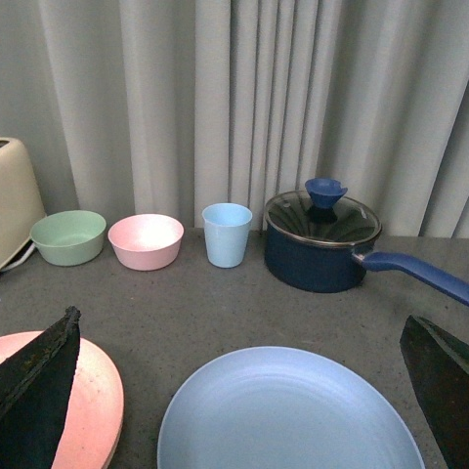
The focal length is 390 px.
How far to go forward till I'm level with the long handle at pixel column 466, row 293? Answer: 250 mm more.
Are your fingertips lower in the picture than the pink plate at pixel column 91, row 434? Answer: No.
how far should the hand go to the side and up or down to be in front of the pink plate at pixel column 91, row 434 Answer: Correction is 111 mm left and 257 mm down.
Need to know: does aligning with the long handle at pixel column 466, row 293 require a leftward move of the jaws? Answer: No
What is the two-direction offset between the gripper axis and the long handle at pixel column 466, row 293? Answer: Go 267 mm right and 184 mm down.
